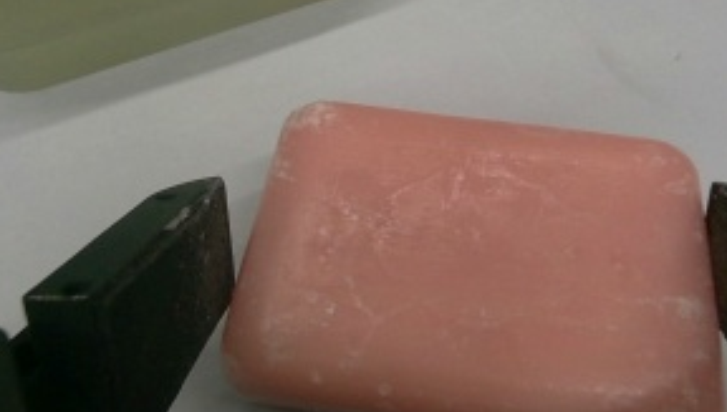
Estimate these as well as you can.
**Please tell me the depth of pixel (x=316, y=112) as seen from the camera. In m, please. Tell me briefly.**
The z-distance from the camera to pixel (x=316, y=112) is 0.088 m.

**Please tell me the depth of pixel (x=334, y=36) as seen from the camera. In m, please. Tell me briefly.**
The z-distance from the camera to pixel (x=334, y=36) is 0.143 m.

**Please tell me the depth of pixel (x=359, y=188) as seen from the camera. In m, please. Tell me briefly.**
The z-distance from the camera to pixel (x=359, y=188) is 0.083 m.

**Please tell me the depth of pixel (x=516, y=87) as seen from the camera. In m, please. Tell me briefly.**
The z-distance from the camera to pixel (x=516, y=87) is 0.132 m.

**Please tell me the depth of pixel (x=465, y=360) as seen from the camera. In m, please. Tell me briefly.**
The z-distance from the camera to pixel (x=465, y=360) is 0.073 m.

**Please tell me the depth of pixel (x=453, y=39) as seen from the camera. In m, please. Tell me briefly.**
The z-distance from the camera to pixel (x=453, y=39) is 0.140 m.

